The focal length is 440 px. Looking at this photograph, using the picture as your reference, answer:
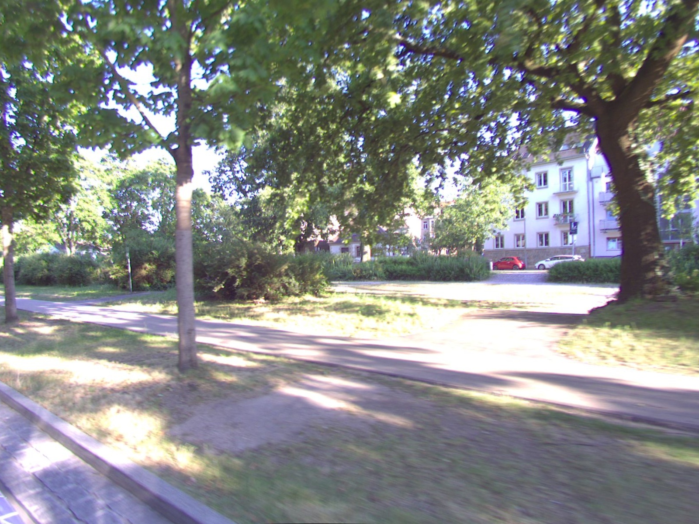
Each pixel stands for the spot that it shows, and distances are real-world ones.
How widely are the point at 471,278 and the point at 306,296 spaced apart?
1781 centimetres

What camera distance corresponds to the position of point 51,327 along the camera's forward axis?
963cm

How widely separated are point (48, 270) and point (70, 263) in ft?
13.7

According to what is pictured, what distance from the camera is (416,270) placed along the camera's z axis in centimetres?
3219

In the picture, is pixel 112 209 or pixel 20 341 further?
pixel 112 209

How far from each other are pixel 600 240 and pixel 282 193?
4483 cm

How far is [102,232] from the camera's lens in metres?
69.7

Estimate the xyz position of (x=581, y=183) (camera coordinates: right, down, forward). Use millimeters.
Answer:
(24287, -8016, 47717)

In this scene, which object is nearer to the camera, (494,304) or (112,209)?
(494,304)

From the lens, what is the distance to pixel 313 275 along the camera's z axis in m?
13.0

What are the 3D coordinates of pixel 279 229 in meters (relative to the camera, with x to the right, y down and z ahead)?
(-1.78, -0.81, 11.00)

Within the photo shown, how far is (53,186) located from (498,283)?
2370cm

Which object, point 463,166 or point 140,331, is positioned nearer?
point 140,331

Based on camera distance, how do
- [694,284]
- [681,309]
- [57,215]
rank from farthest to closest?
[57,215], [694,284], [681,309]

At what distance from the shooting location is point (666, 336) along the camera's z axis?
6.45m

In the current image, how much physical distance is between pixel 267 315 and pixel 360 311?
2.30 meters

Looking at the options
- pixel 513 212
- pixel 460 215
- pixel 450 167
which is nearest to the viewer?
pixel 450 167

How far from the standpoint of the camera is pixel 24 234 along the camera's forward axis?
7477 centimetres

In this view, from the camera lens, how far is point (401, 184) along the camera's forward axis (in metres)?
11.5

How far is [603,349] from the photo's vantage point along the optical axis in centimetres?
600

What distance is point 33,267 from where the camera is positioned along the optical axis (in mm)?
27970

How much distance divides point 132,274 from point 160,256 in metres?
1.54

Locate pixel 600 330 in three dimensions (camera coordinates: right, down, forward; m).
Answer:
(3.88, 1.03, 7.05)
